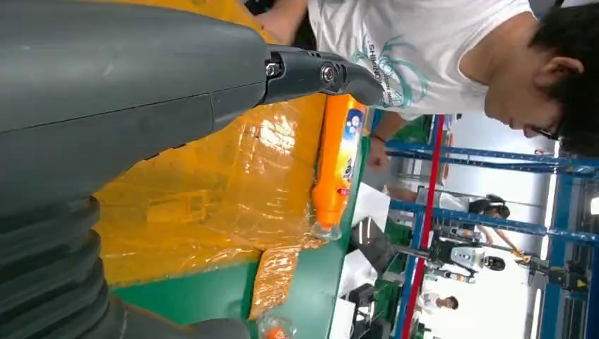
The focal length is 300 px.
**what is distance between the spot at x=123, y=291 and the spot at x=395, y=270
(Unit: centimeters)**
The distance is about 232.5 centimeters.

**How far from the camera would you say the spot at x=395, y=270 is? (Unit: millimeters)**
It's 2330 millimeters away.

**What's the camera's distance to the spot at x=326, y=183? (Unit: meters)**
0.567 meters or so.

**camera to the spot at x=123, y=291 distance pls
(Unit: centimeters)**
The spot at x=123, y=291 sits about 27.7 centimeters away.

